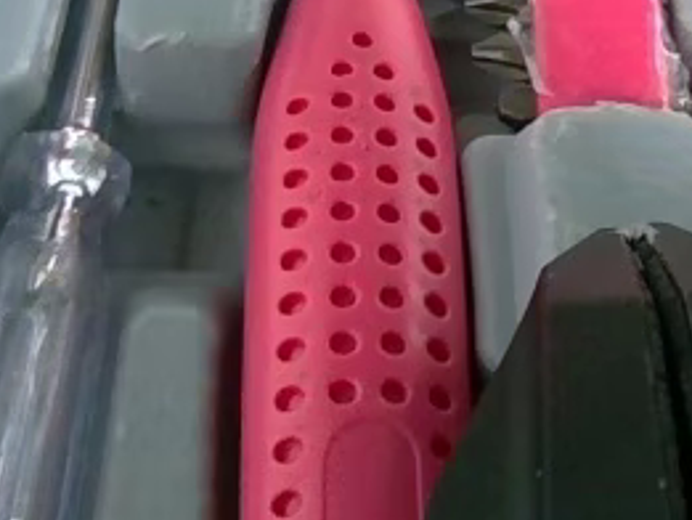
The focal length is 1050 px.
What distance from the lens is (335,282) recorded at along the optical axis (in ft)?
0.327

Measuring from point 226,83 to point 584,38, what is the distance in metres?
0.041

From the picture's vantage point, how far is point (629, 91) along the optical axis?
0.381ft

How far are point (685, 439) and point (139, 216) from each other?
6.9 cm

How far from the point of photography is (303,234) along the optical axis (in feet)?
0.336

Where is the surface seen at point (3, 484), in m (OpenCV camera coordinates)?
(-0.028, 0.018, 0.095)

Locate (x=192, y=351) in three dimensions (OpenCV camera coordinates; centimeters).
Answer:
(-1.4, 0.9, 10.4)

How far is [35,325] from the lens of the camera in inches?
4.01

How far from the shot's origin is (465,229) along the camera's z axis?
11.1cm

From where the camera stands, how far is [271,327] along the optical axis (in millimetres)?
99

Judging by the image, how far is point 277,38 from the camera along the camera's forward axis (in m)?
0.123

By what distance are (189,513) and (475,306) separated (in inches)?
1.30

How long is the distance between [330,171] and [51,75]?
0.032 meters

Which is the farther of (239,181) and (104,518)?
(239,181)

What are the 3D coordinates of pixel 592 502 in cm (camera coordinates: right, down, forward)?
(1.4, 1.4, 6.1)

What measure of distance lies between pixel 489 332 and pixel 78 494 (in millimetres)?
39

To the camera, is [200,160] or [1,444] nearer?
[1,444]

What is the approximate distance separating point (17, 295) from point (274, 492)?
0.031 meters

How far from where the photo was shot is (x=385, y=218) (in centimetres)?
10.6

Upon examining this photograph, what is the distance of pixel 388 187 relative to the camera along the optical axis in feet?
0.346
